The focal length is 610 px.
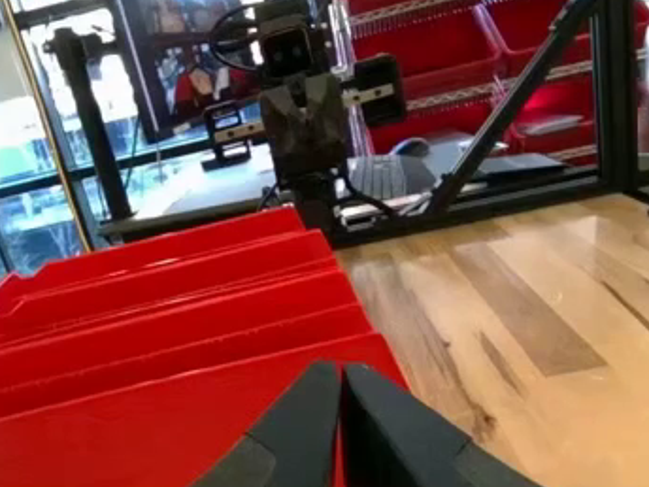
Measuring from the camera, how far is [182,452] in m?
0.30

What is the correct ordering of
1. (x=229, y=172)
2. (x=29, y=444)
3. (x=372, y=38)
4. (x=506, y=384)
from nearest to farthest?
(x=29, y=444) → (x=506, y=384) → (x=229, y=172) → (x=372, y=38)

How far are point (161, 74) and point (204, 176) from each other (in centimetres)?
42.4

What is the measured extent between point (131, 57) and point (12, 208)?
266.6cm

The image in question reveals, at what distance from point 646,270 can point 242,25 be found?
435 millimetres

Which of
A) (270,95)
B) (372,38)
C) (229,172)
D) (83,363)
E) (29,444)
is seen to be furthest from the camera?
(372,38)

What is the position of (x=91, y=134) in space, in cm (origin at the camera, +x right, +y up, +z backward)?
(-49.8, 23.1, -129.0)

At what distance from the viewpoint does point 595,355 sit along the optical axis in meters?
0.44

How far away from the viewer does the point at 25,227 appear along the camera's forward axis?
344.3 cm

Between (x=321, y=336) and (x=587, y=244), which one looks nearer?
(x=321, y=336)

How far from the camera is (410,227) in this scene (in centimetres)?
78.6

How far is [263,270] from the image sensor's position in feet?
1.57

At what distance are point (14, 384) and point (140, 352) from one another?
8.5cm

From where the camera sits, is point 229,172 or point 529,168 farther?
point 229,172

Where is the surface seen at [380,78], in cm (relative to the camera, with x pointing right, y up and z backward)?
(5.0, 15.0, -57.7)

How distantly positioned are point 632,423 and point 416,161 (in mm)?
1186

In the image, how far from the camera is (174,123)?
1.28 meters

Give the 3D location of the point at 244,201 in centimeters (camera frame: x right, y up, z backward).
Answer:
(-16.4, 8.4, -123.5)

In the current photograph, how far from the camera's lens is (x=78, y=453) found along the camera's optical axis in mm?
293

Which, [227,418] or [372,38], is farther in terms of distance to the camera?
[372,38]

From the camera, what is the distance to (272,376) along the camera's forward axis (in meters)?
0.30

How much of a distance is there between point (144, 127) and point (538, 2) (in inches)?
89.91

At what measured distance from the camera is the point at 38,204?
134.88 inches
